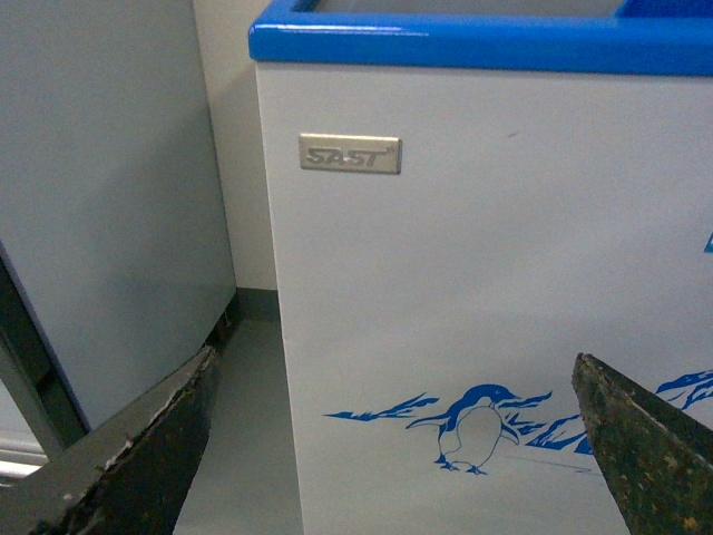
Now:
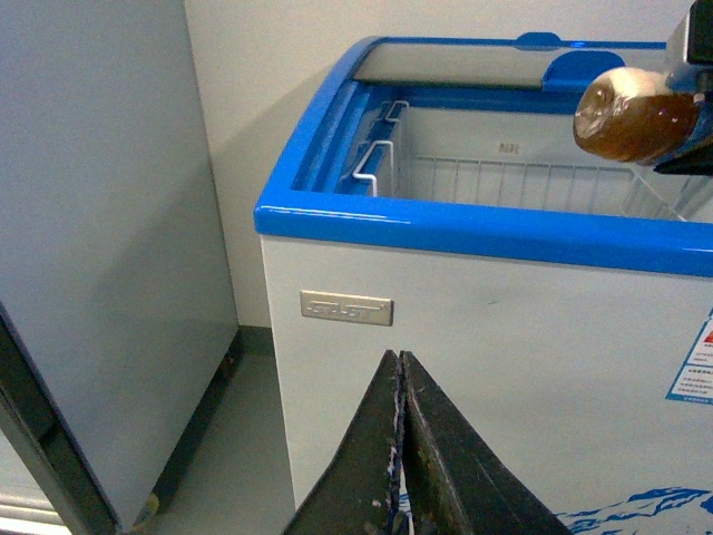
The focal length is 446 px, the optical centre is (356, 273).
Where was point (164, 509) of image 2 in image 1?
hidden
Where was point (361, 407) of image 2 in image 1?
on the gripper
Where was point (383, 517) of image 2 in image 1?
on the gripper
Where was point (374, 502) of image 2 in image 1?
on the gripper
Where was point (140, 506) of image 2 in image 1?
hidden
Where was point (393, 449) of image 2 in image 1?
on the gripper
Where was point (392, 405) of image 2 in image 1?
on the gripper
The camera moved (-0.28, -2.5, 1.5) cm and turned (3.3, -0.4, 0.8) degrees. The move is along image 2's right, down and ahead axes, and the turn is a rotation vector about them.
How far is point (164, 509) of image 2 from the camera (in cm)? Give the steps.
Same point in image 1: hidden, so can't triangulate
Depth by eye ≈ 86.5 cm
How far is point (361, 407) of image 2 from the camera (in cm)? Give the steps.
Same point in image 1: it moves with the camera, so can't triangulate
Depth by eye ≈ 7.9 cm
